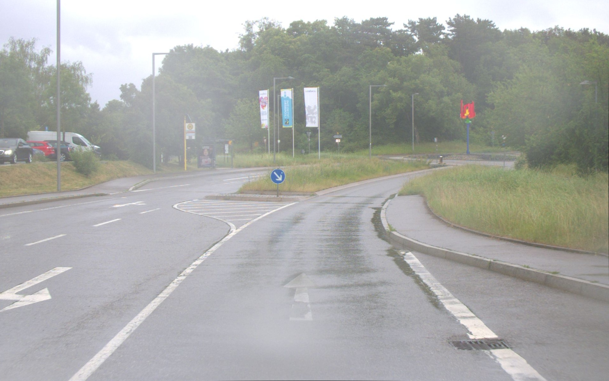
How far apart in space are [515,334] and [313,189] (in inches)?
1581

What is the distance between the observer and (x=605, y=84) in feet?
172

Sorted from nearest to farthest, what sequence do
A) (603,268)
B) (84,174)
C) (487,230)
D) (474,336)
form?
1. (474,336)
2. (603,268)
3. (487,230)
4. (84,174)

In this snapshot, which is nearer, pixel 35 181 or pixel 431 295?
pixel 431 295

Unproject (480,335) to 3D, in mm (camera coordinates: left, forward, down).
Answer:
(-1675, 10213, 1391)

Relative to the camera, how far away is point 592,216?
61.6 ft

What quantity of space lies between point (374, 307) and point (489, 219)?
36.5ft

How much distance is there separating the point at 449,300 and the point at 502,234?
8113 millimetres

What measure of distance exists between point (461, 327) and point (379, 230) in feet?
48.4

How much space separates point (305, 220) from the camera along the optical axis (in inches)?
1697

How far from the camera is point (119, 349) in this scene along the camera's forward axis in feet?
30.0

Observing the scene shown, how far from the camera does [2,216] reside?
2783cm

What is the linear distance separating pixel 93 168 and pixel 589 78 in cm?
2565

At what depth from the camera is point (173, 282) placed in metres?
14.2

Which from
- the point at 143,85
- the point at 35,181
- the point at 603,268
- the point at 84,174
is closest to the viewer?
the point at 603,268

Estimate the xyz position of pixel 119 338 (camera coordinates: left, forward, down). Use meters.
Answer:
(1.64, 9.71, 1.35)

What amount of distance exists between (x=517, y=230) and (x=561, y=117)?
1283 inches

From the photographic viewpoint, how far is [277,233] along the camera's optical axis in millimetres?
43174

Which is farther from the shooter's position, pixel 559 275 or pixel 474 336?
pixel 559 275

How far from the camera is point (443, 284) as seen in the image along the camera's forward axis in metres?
14.6

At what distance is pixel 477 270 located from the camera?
16.2 metres

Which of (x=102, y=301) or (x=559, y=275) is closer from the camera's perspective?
(x=102, y=301)

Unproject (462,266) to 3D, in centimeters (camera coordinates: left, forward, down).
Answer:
(-247, 1681, 123)
